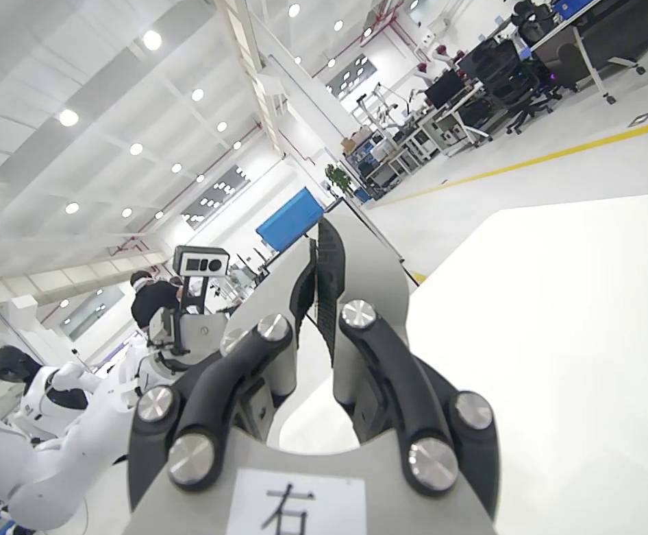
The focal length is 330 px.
Distance from camera: which is greater, point (x=419, y=143) or point (x=510, y=199)?
a: point (x=510, y=199)
b: point (x=419, y=143)
b: point (x=419, y=143)
Using depth, how far is point (x=7, y=49) from point (x=510, y=199)?
a: 14 feet
b: 22 feet
a: 14 feet
What distance separates point (x=637, y=106) from the camera?
a: 4 feet
b: 7 feet
b: 7 feet
what depth is point (x=7, y=49) at
a: 10 feet
b: 15 feet
c: 7 feet
d: 21 feet
c: 7 feet
